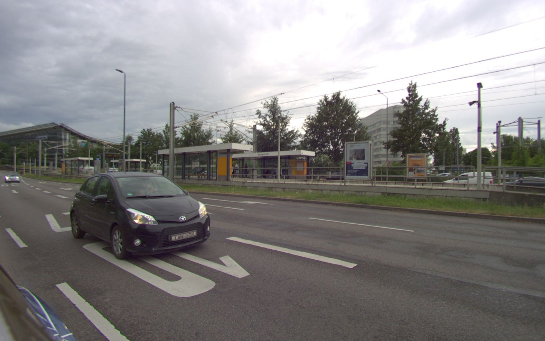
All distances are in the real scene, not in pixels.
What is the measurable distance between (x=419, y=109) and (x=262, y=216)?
105ft

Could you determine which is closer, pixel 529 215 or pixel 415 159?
pixel 529 215

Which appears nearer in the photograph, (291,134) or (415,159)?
(415,159)

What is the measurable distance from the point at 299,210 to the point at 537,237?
6530 millimetres

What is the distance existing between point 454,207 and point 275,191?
31.7 feet

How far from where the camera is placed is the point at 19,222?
29.5 feet

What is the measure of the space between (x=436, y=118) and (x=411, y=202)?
2791 cm

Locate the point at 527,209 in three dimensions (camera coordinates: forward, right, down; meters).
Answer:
(9.15, 8.38, 1.24)

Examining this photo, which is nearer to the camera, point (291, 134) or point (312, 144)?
point (312, 144)

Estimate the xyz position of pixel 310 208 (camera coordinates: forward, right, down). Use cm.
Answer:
(1116, 168, 150)

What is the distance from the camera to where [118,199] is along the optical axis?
5.32 metres

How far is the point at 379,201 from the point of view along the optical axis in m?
11.3

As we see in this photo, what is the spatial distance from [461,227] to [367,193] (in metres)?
6.34

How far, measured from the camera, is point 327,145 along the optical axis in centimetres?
4319

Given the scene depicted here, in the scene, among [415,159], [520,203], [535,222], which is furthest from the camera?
[415,159]

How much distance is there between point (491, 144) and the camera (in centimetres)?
4829

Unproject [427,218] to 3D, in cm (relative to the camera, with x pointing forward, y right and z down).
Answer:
(874, 491, 146)

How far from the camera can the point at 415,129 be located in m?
34.3

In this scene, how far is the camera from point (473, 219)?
8.50m

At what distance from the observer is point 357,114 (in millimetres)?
40579

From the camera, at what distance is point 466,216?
29.1 ft

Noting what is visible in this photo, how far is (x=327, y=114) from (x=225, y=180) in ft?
76.5

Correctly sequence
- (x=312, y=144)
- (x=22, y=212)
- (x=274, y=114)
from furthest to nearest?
1. (x=274, y=114)
2. (x=312, y=144)
3. (x=22, y=212)
